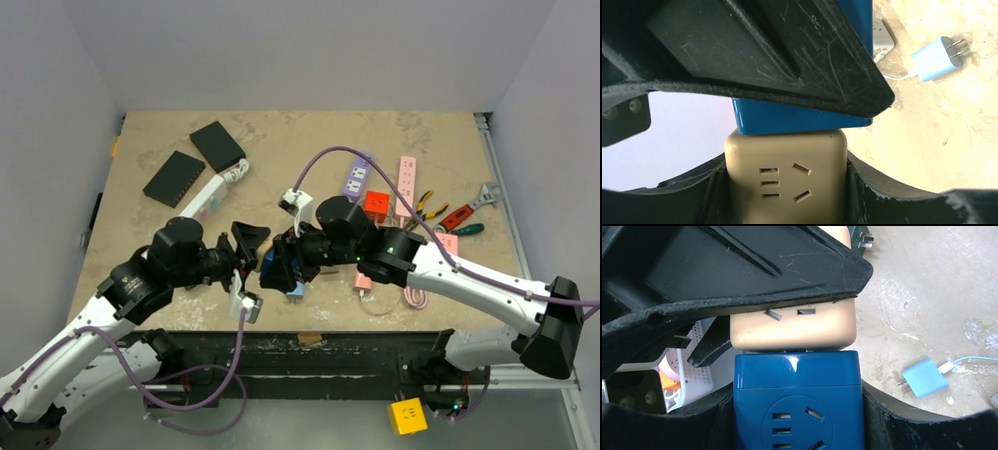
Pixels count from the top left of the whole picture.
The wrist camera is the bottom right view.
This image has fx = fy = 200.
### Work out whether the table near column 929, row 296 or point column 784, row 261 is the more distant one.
table near column 929, row 296

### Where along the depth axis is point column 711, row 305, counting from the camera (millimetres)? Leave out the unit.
75

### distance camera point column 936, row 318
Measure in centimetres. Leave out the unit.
29.1

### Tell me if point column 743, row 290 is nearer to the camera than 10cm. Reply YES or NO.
YES

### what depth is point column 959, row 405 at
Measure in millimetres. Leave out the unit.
266

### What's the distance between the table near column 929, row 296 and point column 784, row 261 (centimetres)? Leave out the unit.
29.7

